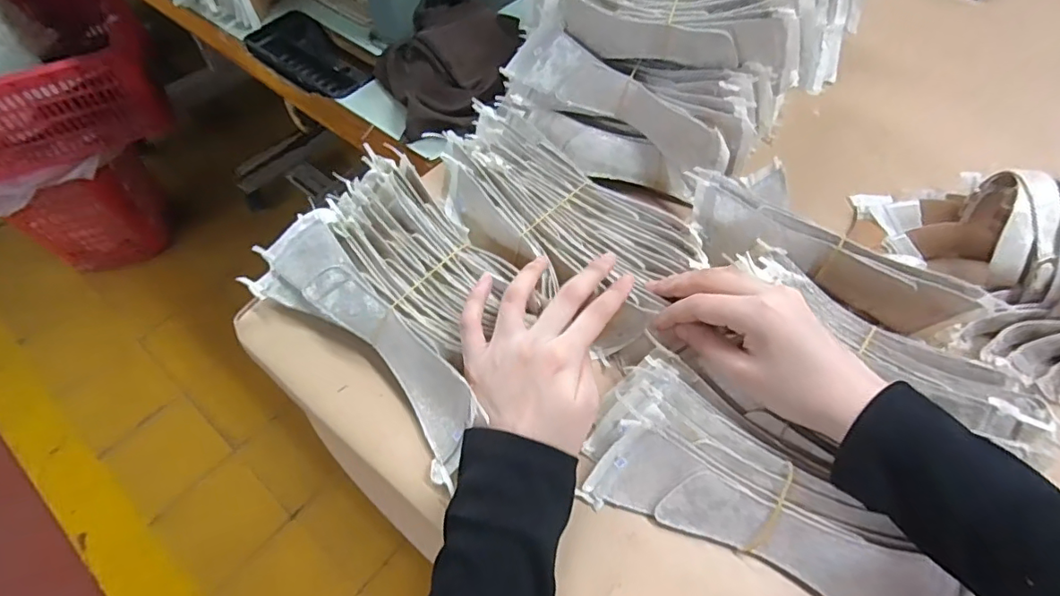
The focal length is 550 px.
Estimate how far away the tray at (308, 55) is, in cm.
61.4
